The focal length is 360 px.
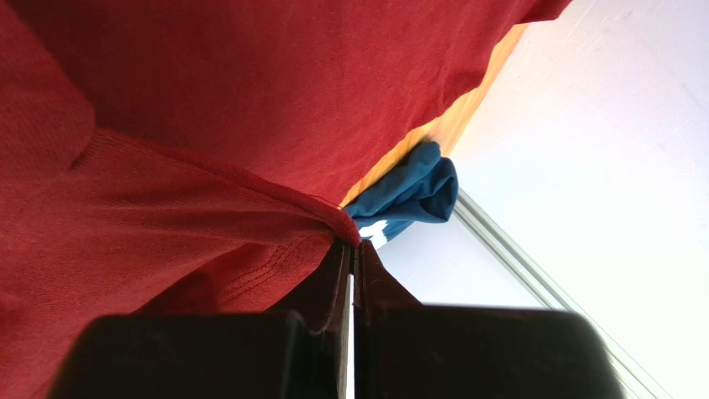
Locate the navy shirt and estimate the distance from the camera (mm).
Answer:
(407,191), 395 mm

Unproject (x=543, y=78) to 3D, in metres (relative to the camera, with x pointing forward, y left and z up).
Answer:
(0.351, -0.192, 0.119)

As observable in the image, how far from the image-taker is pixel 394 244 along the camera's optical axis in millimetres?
589

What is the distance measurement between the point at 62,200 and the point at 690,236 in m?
0.468

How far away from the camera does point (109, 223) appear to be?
138mm

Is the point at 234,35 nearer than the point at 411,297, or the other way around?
the point at 411,297

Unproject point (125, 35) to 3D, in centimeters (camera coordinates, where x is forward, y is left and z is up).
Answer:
(9.4, 6.0, 4.3)

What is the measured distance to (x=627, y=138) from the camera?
321mm

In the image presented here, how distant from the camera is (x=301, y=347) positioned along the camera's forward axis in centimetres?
4.0

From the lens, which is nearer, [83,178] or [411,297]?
[411,297]

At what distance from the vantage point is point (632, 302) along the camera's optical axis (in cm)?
44.8

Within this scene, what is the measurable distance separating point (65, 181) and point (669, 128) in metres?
0.396

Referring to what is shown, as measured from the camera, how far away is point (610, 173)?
0.357 metres

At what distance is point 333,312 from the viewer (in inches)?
2.74

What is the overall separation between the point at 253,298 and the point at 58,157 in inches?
4.49

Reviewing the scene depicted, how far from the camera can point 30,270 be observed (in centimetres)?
13.2

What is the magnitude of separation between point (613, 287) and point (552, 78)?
0.294 metres

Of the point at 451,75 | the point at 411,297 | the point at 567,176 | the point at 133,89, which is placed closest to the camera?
the point at 411,297
